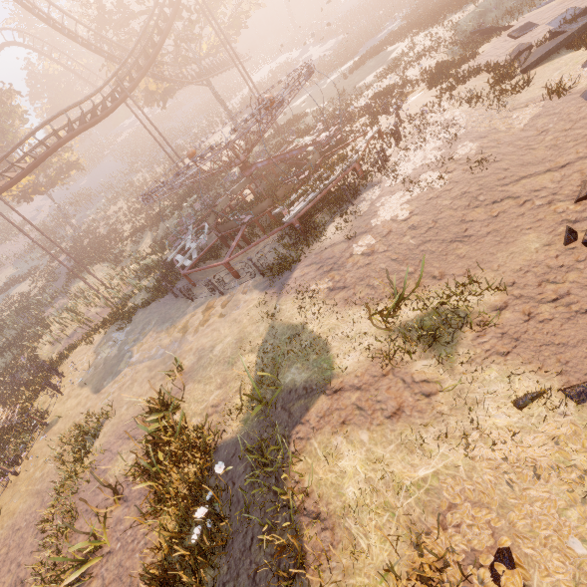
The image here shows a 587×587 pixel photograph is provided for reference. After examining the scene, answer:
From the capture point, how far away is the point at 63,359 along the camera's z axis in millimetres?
18394

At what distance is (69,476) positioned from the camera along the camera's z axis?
28.3ft

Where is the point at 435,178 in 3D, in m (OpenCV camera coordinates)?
(3.99, -3.24, 9.13)

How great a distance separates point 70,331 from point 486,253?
2452cm

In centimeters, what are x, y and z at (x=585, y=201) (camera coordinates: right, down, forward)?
(558, -175, 624)

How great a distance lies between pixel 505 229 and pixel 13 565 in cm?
1397

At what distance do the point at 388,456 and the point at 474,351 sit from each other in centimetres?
227

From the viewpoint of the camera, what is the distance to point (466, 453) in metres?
4.18

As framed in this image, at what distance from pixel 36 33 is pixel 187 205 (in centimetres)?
6469

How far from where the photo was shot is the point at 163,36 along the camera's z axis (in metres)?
20.6

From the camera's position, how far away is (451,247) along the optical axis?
736 cm

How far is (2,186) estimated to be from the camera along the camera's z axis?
18.4m

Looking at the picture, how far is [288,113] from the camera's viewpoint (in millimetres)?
32498

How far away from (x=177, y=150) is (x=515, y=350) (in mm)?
48821

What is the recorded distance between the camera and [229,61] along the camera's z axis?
1466 inches

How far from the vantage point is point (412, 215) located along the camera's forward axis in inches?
336

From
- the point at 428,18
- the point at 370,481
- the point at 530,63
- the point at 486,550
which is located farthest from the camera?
the point at 428,18

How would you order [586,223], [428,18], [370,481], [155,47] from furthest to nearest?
[428,18], [155,47], [586,223], [370,481]

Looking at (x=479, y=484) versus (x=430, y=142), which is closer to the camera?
(x=479, y=484)

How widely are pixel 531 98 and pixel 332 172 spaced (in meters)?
6.37

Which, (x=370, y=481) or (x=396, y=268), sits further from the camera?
(x=396, y=268)

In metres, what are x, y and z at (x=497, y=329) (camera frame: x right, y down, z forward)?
(3.41, 0.60, 5.41)

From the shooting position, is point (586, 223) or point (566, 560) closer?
point (566, 560)
